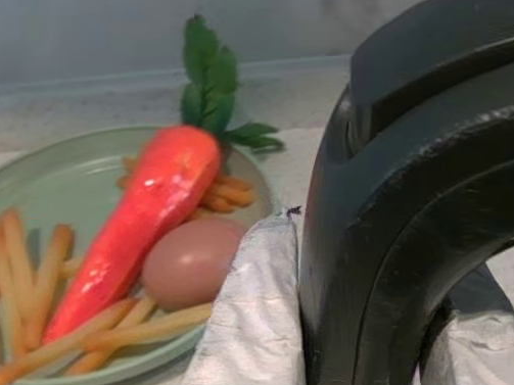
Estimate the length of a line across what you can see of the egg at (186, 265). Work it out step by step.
True size ≈ 5.3 cm
Edge pixels: (166, 309), (211, 213)
Size in the image = sqrt((211 - 166)^2 + (309 - 213)^2) = 106 px
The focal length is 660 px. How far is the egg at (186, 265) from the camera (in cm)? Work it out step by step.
Depth = focal length * true size / size in the image = 660 * 5.3 / 106 = 33.0 cm
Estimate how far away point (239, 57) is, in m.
0.436
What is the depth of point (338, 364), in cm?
10.2
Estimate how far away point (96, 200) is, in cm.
40.8
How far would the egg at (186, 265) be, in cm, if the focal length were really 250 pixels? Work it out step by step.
Depth = focal length * true size / size in the image = 250 * 5.3 / 106 = 12.5 cm
